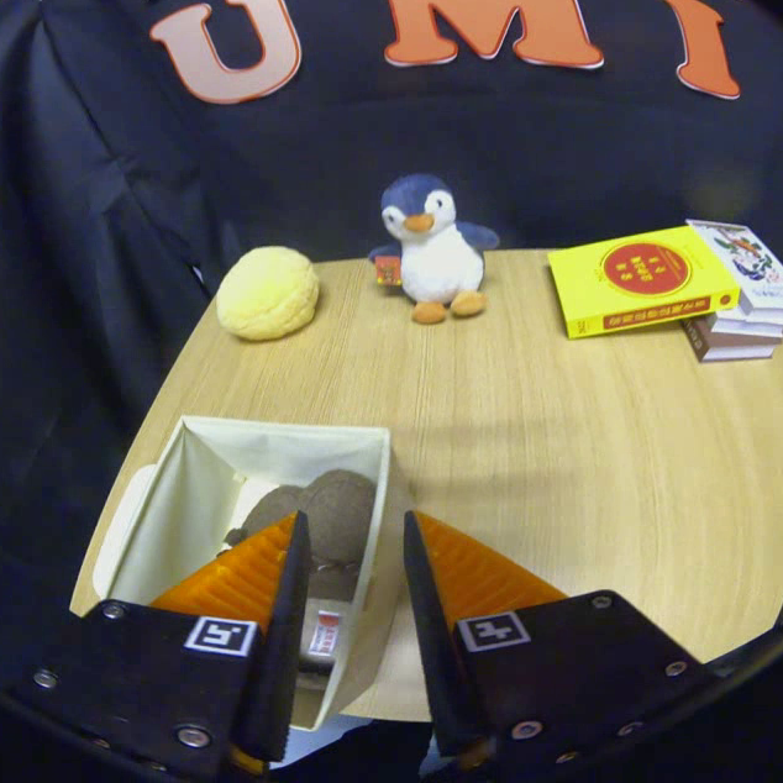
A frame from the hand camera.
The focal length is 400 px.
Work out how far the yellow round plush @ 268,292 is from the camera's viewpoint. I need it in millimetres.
560mm

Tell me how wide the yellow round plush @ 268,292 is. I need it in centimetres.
16.0cm

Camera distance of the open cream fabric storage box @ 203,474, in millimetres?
362mm

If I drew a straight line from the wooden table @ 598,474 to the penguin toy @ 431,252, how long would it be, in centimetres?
37.1cm

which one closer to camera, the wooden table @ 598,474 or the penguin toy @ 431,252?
the wooden table

